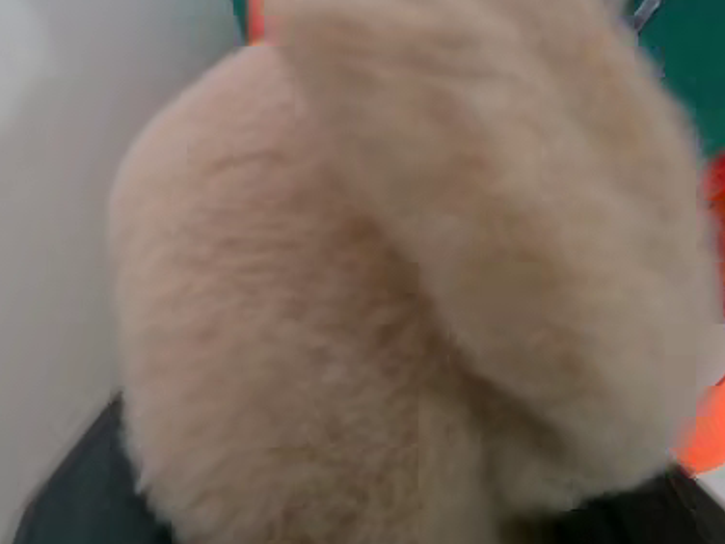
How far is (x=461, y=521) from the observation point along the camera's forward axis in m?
0.064

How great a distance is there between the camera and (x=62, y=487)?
6.2cm

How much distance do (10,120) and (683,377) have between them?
12.0 centimetres

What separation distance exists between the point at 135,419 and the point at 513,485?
1.29 inches

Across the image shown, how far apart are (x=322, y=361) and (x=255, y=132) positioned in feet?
0.070

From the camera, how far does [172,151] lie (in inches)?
2.76

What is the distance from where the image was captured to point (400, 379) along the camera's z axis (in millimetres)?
61

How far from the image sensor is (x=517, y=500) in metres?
0.067

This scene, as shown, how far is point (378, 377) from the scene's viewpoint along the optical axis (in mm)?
61

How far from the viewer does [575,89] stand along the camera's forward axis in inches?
2.39

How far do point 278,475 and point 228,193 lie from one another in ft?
0.079

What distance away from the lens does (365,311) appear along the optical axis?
0.062m

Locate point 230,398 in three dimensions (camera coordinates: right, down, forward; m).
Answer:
(-0.011, 0.010, 0.061)

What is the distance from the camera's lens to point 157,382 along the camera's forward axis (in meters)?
0.063

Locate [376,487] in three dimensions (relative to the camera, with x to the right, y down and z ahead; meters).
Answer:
(0.001, 0.017, 0.061)

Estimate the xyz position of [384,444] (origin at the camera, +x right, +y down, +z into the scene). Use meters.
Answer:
(0.002, 0.014, 0.061)
